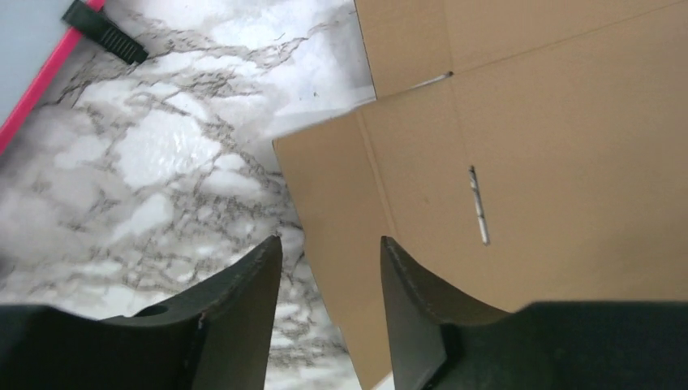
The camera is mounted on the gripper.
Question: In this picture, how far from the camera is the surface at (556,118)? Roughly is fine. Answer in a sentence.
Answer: I'd estimate 25 cm.

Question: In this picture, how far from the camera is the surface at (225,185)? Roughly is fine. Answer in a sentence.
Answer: I'd estimate 22 cm.

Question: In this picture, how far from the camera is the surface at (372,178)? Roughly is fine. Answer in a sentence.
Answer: I'd estimate 23 cm.

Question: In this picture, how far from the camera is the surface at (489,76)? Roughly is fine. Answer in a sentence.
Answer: I'd estimate 23 cm.

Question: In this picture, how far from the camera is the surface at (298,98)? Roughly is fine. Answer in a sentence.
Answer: I'd estimate 21 cm.

